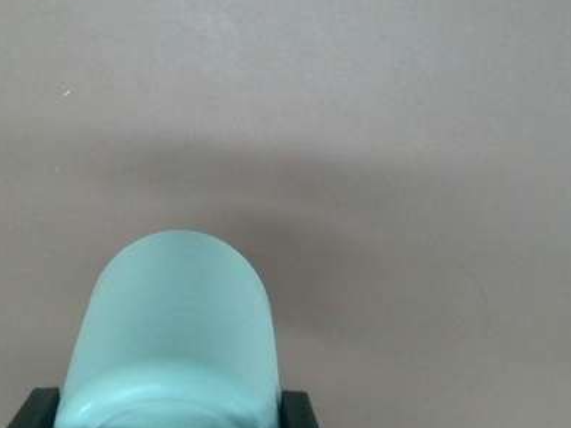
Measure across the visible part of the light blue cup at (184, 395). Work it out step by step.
Physical span ≈ 5.3 cm
Edges: (62, 395), (278, 395)
Apparent span = 278 - 62 = 216 px
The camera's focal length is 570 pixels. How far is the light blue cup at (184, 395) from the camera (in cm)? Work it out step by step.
Distance from the camera = focal length · physical span / apparent span = 570 · 5.3 / 216 = 14.0 cm
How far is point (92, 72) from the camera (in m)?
0.411
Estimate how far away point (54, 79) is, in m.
0.415
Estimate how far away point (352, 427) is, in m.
0.459
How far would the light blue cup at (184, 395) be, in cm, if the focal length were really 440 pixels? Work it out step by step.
Distance from the camera = focal length · physical span / apparent span = 440 · 5.3 / 216 = 10.8 cm
